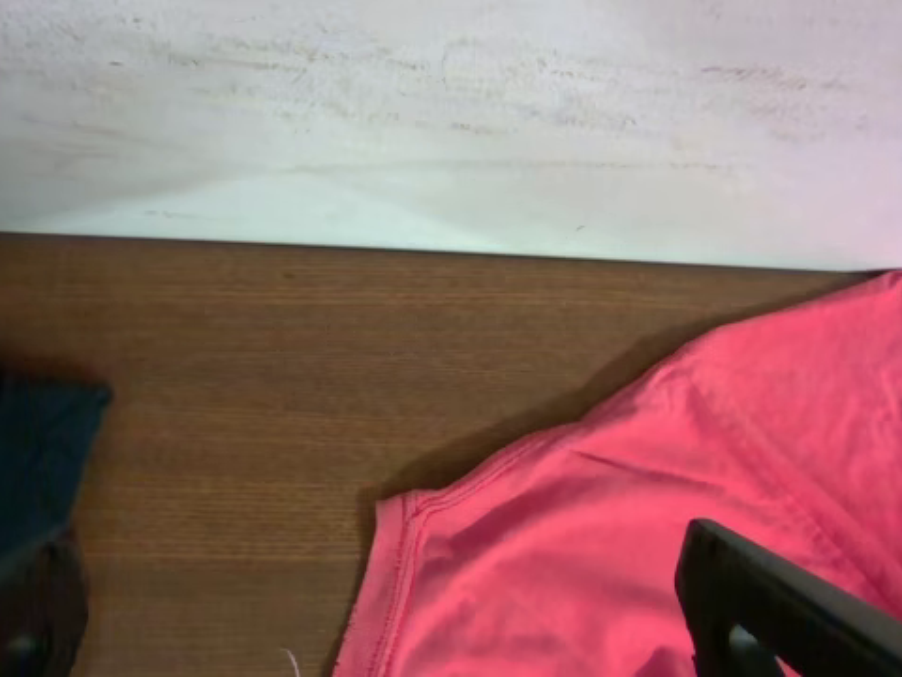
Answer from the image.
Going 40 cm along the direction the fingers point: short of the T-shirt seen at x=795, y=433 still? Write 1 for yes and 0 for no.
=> 0
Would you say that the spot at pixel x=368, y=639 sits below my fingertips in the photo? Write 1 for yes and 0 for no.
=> 1
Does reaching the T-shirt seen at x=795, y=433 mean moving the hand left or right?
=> right
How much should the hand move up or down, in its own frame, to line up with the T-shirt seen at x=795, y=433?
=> 11.0 cm down
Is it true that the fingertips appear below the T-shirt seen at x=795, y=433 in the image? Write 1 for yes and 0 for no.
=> 1
